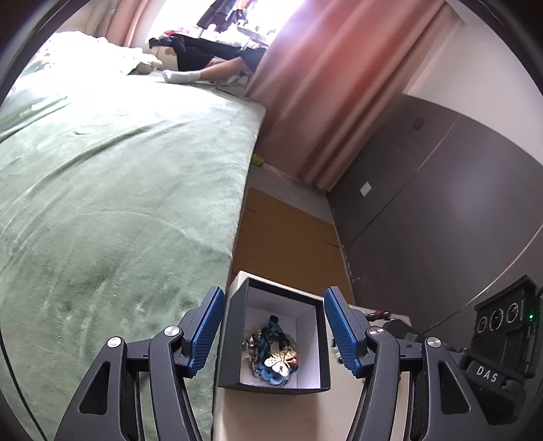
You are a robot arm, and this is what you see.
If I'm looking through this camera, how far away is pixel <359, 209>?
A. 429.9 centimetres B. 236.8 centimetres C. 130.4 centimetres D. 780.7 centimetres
C
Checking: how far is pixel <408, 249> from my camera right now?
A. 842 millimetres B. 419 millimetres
A
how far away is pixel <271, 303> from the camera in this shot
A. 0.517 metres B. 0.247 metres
B
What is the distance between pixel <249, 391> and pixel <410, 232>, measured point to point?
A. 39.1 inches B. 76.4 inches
A
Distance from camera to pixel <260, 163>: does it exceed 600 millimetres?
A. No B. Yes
B
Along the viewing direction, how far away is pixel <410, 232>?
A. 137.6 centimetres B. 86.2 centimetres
B
